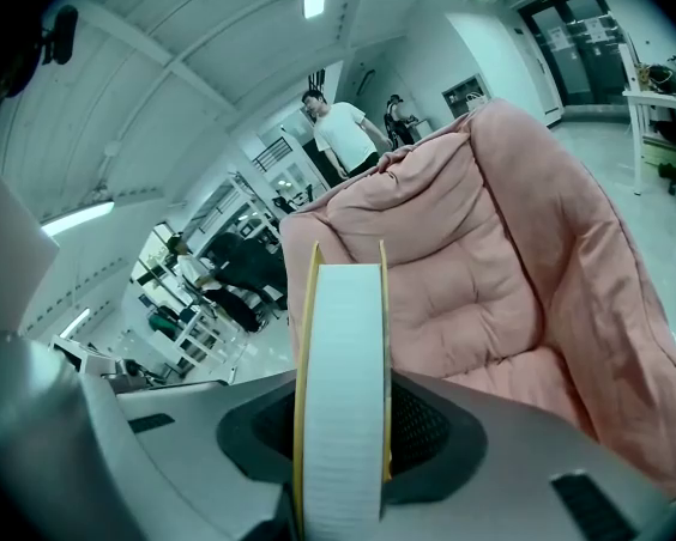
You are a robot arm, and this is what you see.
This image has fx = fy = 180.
Q: Find the difference in distance from the camera, pixel (x=206, y=152) versus pixel (x=483, y=351). Reply in plain English.
A: Approximately 2008 millimeters.
Q: Find the difference in distance from the camera, pixel (x=257, y=178) versus the chair at pixel (x=499, y=254). Reply in plain English.
A: Approximately 2284 millimeters.
Q: Find the difference in distance from the camera, pixel (x=273, y=362) versus pixel (x=402, y=281). Reply in plain English.
A: Approximately 1218 millimeters.
Q: Find the difference in distance from the camera, pixel (x=252, y=365) versus pixel (x=500, y=177). Reply in plain English.
A: Approximately 1517 millimeters.
Q: How far does pixel (x=252, y=365) sit from the chair at pixel (x=499, y=254)? Reply in plain English.
A: Around 2235 millimeters.
Q: Based on this photo, what's the distance between pixel (x=206, y=152) and pixel (x=257, y=178)? Reply in plain English.
A: approx 1004 millimeters
